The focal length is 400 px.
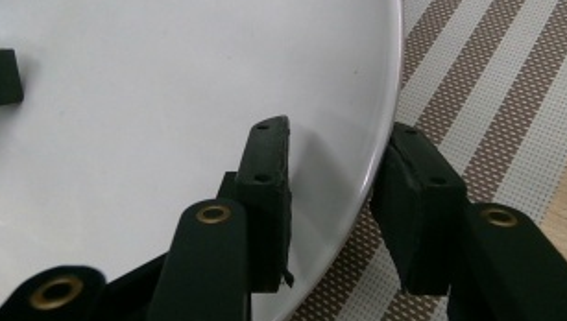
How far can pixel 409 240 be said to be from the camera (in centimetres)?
7.7

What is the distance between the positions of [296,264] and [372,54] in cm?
5.1

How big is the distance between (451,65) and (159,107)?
0.368 feet

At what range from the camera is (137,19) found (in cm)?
16.3

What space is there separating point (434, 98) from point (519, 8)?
0.056m

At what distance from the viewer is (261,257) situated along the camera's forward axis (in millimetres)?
78

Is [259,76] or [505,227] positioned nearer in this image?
[505,227]

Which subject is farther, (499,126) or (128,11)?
(128,11)

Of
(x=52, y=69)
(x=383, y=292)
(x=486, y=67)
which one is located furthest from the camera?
(x=52, y=69)

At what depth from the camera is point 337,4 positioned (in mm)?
103

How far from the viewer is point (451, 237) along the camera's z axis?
0.240ft

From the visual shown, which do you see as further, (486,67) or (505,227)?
(486,67)

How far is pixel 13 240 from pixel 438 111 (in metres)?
0.166

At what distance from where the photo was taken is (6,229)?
160mm

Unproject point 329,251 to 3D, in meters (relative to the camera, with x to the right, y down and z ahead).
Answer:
(0.010, 0.020, 0.088)

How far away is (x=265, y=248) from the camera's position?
7.8 centimetres

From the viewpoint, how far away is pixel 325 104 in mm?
100

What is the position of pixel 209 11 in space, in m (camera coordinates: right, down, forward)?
(-0.026, -0.053, 0.141)

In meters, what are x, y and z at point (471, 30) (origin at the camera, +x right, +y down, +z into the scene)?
(0.076, -0.053, 0.156)

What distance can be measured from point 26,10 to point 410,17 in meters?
0.174

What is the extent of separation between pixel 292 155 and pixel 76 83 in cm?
11.8

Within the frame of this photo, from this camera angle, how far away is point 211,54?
138 mm

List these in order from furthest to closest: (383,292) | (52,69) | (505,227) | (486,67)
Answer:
(52,69), (486,67), (383,292), (505,227)
